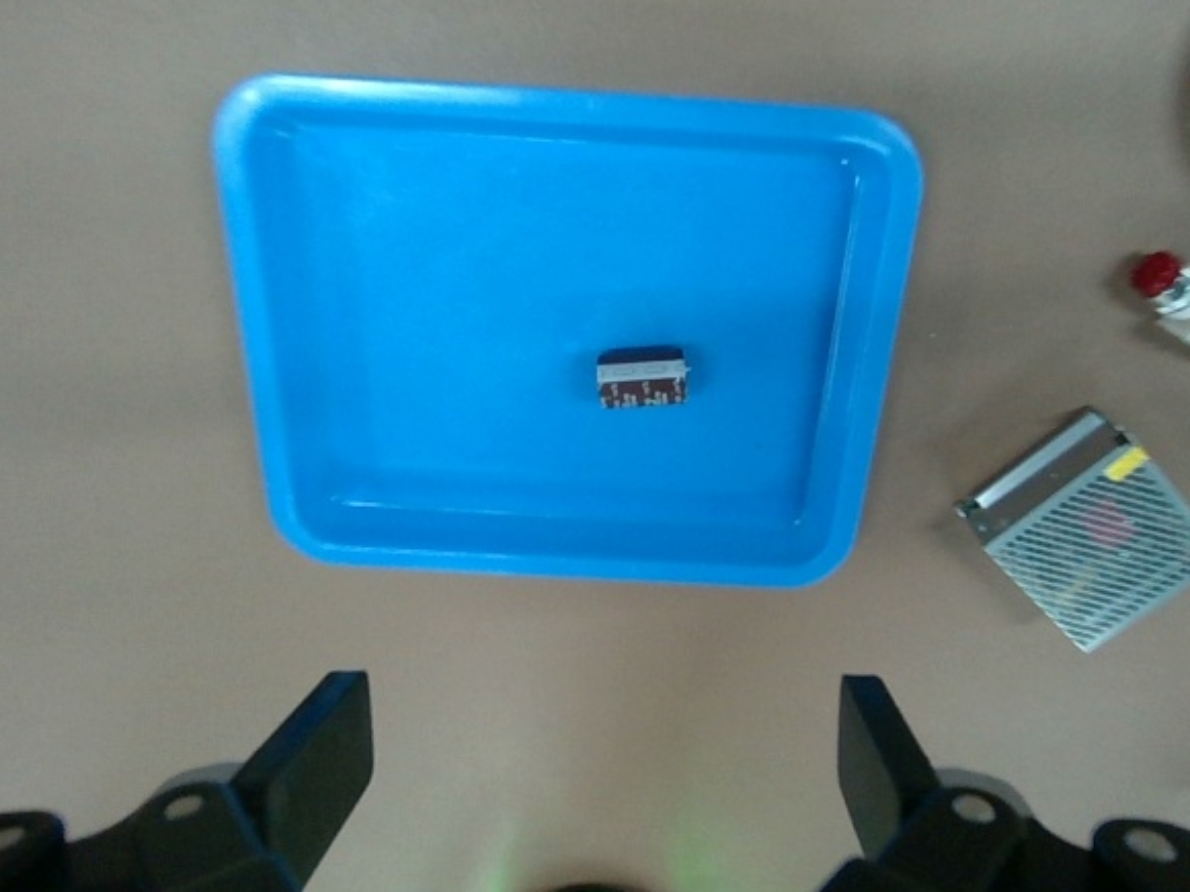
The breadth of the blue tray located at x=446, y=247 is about 34 centimetres.
